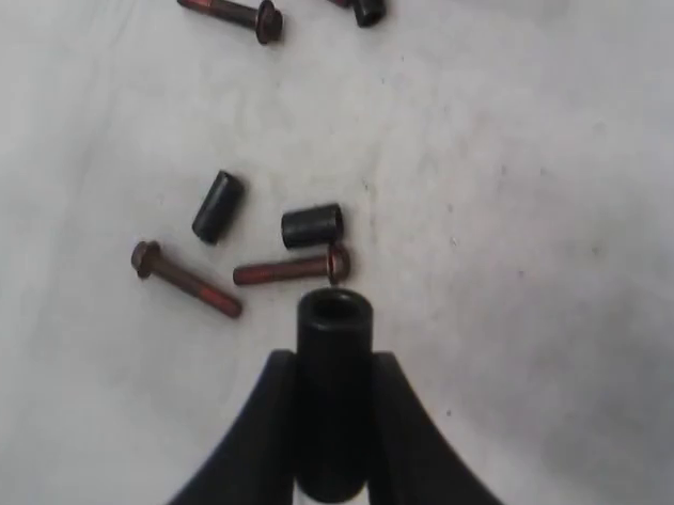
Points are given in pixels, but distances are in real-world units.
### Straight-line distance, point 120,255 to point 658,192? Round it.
About 11 inches apart.

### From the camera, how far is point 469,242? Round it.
Around 10 inches.

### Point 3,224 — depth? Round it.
13 inches from the camera.

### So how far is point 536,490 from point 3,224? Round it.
I get 14 inches.

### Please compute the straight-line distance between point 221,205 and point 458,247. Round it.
It's about 5 inches.

